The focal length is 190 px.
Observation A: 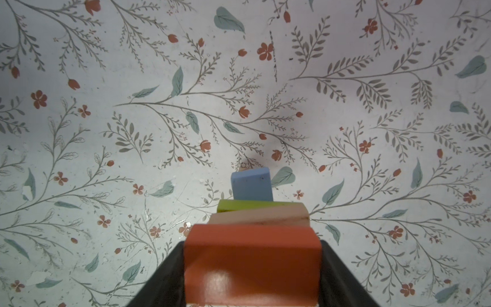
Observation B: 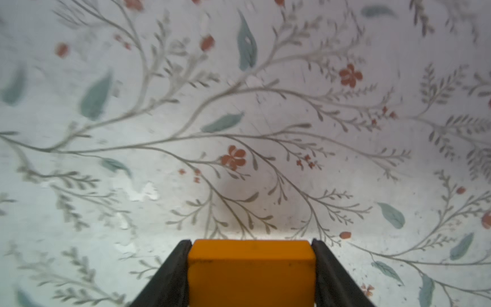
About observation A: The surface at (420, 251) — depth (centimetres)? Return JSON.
{"answer_cm": 22.6}
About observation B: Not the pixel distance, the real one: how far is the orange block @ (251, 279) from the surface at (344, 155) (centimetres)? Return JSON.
{"answer_cm": 9.0}
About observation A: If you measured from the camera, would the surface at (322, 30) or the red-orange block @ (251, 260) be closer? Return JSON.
{"answer": "red-orange block @ (251, 260)"}
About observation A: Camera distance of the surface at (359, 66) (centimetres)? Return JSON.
{"answer_cm": 18.7}
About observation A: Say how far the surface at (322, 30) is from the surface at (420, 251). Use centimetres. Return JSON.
{"answer_cm": 26.5}
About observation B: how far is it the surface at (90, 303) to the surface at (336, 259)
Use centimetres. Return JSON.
{"answer_cm": 16.2}
